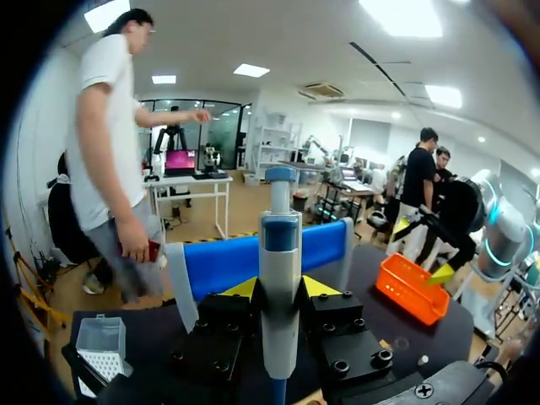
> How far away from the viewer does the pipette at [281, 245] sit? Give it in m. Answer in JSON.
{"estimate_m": 0.086}
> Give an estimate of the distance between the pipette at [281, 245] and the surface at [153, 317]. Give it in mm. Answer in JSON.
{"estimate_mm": 432}
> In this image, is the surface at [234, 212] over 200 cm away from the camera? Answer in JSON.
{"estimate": true}
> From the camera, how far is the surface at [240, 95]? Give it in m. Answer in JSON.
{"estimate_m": 4.689}
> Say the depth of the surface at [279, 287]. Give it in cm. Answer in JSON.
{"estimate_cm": 8.8}
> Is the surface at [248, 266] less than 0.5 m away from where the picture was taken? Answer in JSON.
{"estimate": true}
